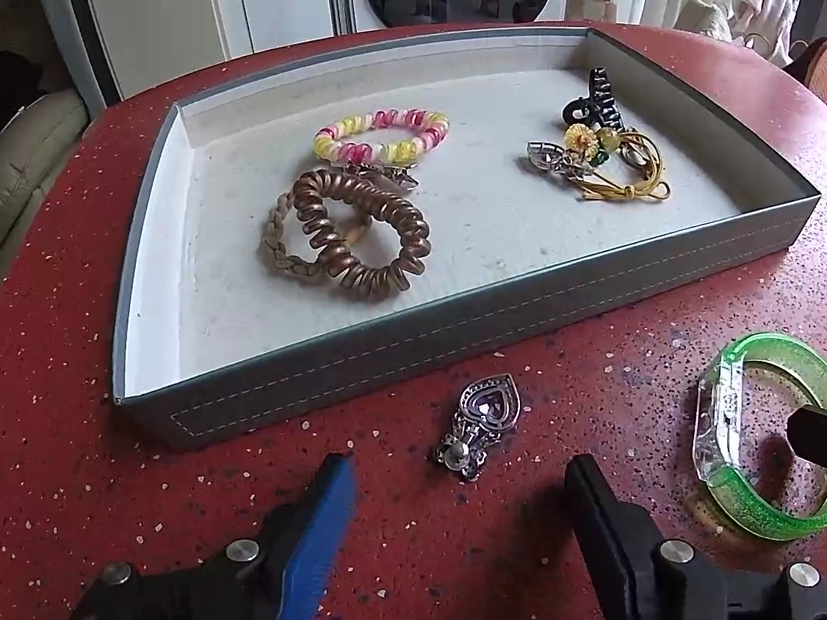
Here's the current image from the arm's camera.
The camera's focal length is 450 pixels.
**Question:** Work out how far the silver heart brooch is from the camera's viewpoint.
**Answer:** roughly 131 millimetres

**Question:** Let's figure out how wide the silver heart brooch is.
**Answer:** roughly 16 millimetres

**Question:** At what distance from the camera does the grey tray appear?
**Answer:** roughly 141 millimetres

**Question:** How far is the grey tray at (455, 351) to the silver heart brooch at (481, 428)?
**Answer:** roughly 26 millimetres

